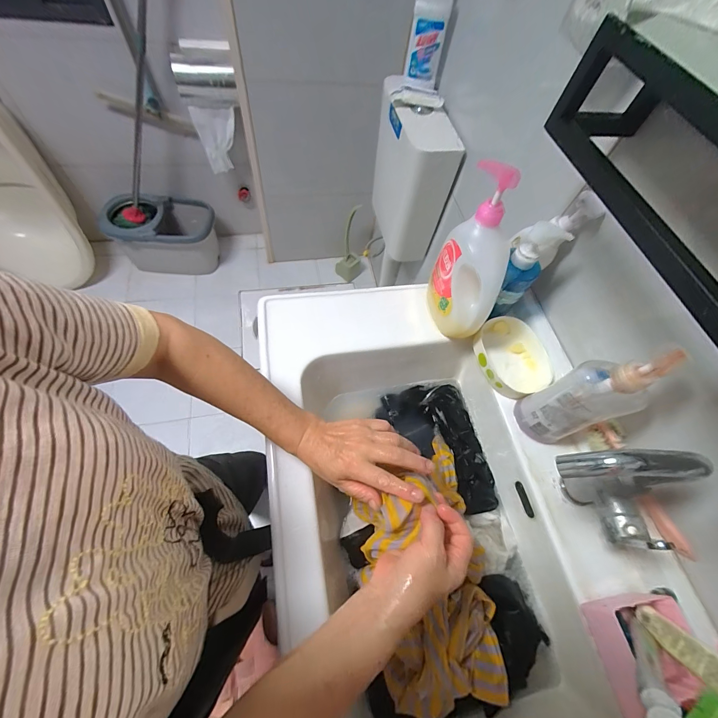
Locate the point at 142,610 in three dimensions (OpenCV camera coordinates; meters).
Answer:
(-0.135, 0.157, 0.203)

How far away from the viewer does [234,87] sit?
1.17m

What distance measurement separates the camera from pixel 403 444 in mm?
380

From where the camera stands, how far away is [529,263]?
1.596 ft

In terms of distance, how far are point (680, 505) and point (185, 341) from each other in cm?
62.3

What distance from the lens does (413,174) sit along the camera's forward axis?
34.04 inches

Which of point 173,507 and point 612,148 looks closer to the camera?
point 173,507

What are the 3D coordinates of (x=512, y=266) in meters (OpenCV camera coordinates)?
(0.233, -0.140, 0.494)

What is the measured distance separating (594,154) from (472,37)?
0.56 meters

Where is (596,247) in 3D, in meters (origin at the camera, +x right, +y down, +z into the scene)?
(0.353, -0.166, 0.484)

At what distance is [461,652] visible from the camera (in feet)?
1.32

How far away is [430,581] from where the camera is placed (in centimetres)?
27.9

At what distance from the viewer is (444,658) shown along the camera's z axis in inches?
14.99

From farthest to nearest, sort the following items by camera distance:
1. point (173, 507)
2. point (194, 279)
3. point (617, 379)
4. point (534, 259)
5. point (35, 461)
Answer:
1. point (194, 279)
2. point (534, 259)
3. point (617, 379)
4. point (173, 507)
5. point (35, 461)

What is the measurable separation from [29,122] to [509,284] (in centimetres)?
189.9

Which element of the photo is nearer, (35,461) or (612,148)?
(35,461)

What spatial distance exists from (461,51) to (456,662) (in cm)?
114.2

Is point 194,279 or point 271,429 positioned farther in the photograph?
point 194,279

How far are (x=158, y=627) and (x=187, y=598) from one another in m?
0.05

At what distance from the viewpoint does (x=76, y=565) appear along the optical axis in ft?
0.60

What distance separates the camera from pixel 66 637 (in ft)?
0.53

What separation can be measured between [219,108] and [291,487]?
1.40 metres

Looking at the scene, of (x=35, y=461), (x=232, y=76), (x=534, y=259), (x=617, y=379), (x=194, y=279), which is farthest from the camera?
(x=194, y=279)
